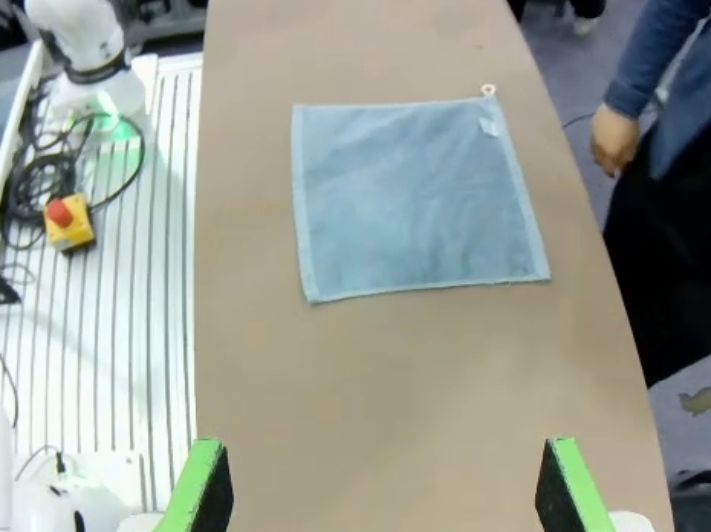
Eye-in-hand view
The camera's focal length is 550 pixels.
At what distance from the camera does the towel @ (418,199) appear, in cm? 79.7 cm.
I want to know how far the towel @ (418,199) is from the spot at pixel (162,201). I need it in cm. 45.9 cm.
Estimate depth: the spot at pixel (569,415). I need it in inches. 26.1 in.
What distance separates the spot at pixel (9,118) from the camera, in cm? 95.2 cm.
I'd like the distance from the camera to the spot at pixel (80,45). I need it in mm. 818 mm.
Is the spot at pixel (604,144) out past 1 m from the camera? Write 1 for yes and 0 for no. 0
